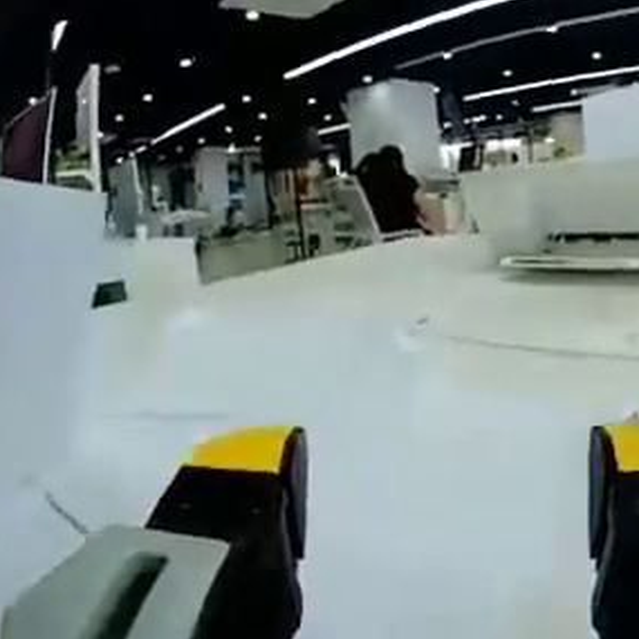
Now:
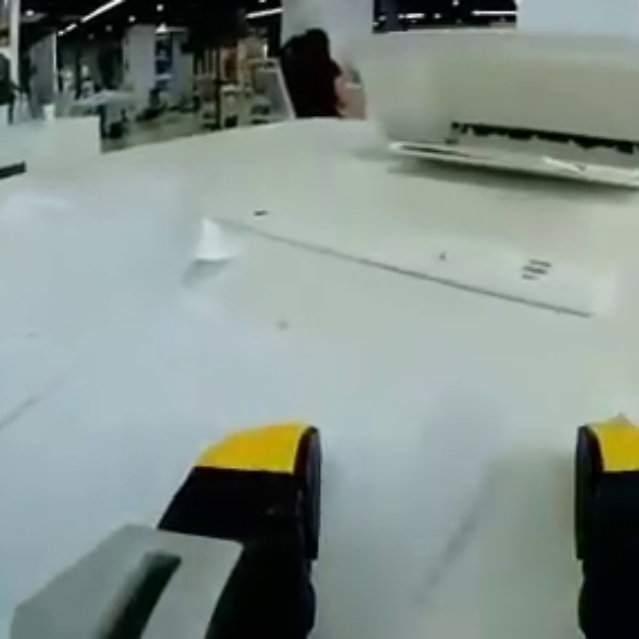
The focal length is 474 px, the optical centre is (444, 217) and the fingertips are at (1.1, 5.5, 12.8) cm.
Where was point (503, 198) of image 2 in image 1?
[597, 293]
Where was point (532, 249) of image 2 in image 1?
[626, 328]
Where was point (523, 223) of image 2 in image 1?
[615, 311]
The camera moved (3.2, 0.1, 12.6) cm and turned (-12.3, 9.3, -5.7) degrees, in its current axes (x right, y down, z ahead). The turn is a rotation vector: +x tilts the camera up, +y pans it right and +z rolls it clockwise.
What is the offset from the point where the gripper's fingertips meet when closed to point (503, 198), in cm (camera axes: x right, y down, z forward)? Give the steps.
Match in image 1: (597, 293)
Lens distortion: small
With the camera's turn undone = (597, 293) rotated by (12.3, -9.3, 5.7) degrees = (511, 200)
Parallax in x = 511 - 503 = 8 px, too small to triangulate
Depth ≈ 38.0 cm
Right of the camera = (x - centre x) × depth / focal length = (503 - 444) × 38.0 / 474 = 4.7 cm
Down from the camera = (y - centre y) × depth / focal length = (198 - 217) × 38.0 / 474 = -1.5 cm
Offset = (right, down, depth) - fingertips = (4.7, -1.5, 38.0) - (1.1, 5.5, 12.8) = (3.6, -7.0, 25.2) cm
If I closed now, would that point be between the fingertips? no
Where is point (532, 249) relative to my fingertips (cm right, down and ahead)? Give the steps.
Match in image 1: (626, 328)
Lens distortion: too large to triangulate
Depth ≈ 27.0 cm
Right of the camera = (x - centre x) × depth / focal length = (532 - 444) × 27.0 / 474 = 5.0 cm
Down from the camera = (y - centre y) × depth / focal length = (249 - 217) × 27.0 / 474 = 1.8 cm
Offset = (right, down, depth) - fingertips = (5.0, 1.8, 27.0) - (1.1, 5.5, 12.8) = (3.9, -3.7, 14.2) cm
If I closed now, would that point be between the fingertips? no
